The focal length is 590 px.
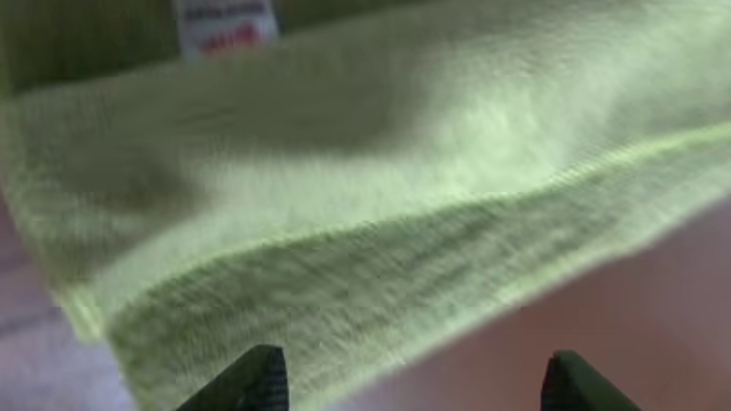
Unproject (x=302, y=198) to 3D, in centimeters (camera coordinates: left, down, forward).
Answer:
(1.3, -0.2, 12.1)

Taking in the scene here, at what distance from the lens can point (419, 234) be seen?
0.148 m

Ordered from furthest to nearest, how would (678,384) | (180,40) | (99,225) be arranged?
(678,384) → (180,40) → (99,225)

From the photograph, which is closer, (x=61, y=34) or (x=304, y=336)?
(x=61, y=34)

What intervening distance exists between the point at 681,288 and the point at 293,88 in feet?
0.684

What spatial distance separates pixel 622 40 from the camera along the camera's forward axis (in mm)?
144

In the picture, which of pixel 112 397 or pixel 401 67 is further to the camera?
pixel 112 397

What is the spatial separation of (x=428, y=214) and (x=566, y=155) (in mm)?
44

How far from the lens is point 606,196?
174 mm

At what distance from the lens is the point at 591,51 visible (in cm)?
14.0

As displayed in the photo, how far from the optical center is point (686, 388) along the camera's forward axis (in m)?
0.271

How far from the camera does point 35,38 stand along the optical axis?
10.8 centimetres

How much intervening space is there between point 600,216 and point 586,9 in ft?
0.215

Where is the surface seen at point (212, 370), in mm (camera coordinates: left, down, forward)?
(32, 35, 128)

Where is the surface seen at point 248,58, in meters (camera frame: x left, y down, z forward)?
(0.021, -0.027, 0.109)

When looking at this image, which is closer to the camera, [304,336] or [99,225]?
[99,225]

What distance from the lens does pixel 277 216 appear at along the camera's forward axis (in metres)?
0.122

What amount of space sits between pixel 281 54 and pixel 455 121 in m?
0.041

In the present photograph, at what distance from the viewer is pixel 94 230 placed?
0.327 feet

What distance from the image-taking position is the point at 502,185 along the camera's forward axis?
152 millimetres

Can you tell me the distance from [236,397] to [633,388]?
22.5cm

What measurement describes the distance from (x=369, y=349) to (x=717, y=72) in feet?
0.469

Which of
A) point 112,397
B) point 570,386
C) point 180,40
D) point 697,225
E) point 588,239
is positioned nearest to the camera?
point 570,386
